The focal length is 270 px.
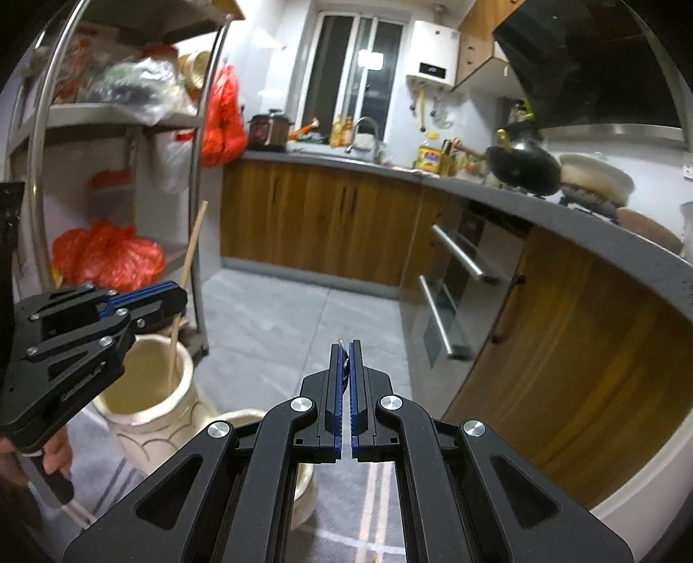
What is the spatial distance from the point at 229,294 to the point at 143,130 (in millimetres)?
1013

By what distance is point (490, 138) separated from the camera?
142.3 centimetres

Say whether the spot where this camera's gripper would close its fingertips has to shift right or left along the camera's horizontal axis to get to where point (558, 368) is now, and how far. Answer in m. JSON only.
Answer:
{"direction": "right", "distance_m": 0.291}

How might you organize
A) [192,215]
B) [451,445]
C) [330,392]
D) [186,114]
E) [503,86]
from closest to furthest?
[451,445] → [330,392] → [186,114] → [192,215] → [503,86]

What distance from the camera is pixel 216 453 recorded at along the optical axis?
56 millimetres

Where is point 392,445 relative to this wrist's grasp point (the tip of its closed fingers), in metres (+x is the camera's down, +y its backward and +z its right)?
(0.010, 0.062, 0.012)

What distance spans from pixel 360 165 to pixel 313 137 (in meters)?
0.770

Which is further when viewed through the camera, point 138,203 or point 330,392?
point 138,203

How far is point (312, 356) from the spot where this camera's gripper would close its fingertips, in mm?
1022

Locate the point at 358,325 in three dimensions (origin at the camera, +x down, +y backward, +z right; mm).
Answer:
(201, -1376, 59)

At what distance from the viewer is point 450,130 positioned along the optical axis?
162.2 centimetres

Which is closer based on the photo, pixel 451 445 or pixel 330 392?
pixel 451 445

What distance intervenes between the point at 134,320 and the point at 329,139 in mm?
2083

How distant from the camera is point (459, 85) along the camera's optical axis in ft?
4.346

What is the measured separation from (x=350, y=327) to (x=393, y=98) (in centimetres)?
166.4

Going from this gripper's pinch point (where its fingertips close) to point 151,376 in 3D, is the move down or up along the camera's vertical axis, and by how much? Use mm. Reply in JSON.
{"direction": "down", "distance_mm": 34}

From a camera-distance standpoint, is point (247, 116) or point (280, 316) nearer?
point (280, 316)

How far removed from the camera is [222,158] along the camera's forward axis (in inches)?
46.03

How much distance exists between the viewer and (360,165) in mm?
1334

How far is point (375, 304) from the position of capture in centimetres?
159.9

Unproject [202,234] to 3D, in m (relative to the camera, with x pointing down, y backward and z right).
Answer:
(-0.308, -1.394, -0.860)

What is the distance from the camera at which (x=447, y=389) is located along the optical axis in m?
0.646

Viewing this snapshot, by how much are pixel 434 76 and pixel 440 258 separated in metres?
1.438

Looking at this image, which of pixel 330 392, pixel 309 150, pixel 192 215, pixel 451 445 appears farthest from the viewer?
pixel 309 150

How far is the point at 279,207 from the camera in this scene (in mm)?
1479

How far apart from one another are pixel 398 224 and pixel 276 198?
720 mm

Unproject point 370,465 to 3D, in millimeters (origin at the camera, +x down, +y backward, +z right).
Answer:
(181, -226, 24)
